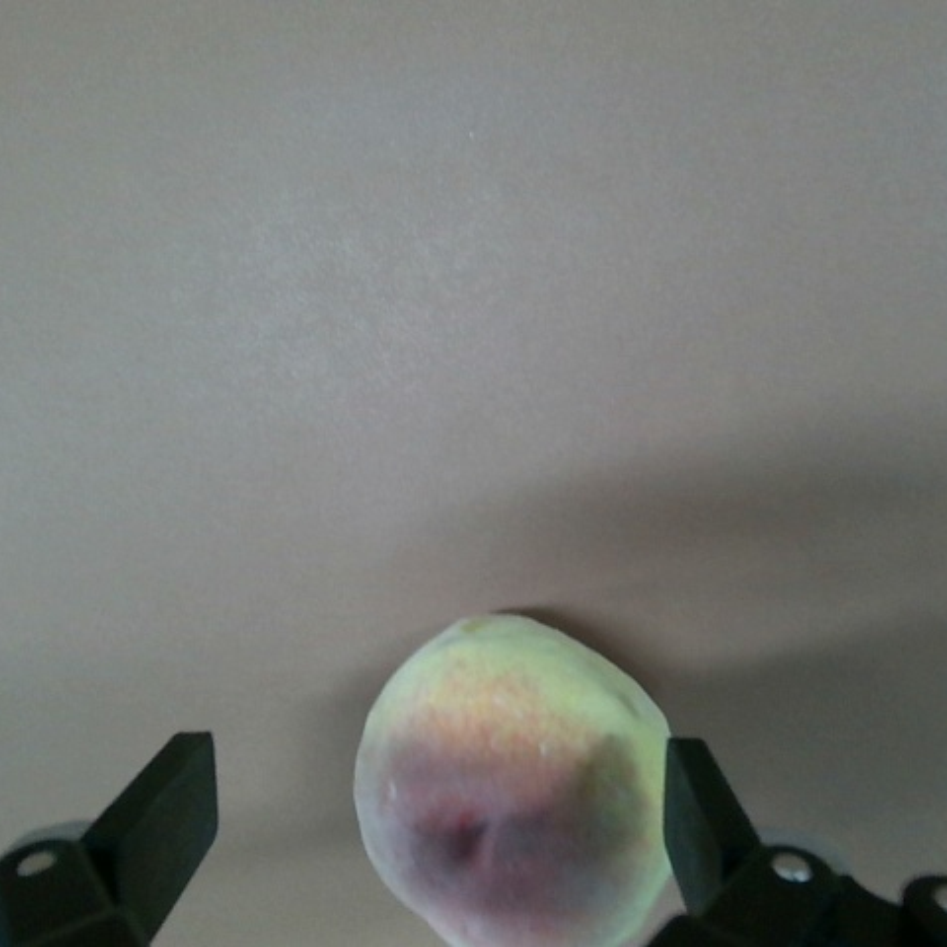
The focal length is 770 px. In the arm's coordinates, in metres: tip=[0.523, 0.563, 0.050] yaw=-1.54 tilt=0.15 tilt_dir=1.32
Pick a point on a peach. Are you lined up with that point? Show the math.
Peach: at (511, 780)
Spot straight below the gripper: (446, 754)
Offset right in the picture: about 0.015 m
Offset up in the picture: about -0.002 m
Picture right, in the arm's axes = (cos(yaw), sin(yaw)) = (cos(-1.54), sin(-1.54)) = (0.031, -1.000)
Picture up, in the arm's axes = (-sin(yaw), cos(yaw)) = (1.000, 0.031)
Move = offset right * picture right + offset up * picture up = 0.015 * (0.031, -1.000) + (-0.002) * (1.000, 0.031) = (-0.002, -0.015) m
Goal = tip + move = (0.523, 0.563) + (-0.002, -0.015) = (0.521, 0.548) m
Length of the move = sqrt((-0.002)^2 + (-0.015)^2) = 0.015 m
Lined up (within 0.02 m)? 0.015 < 0.02, so yes
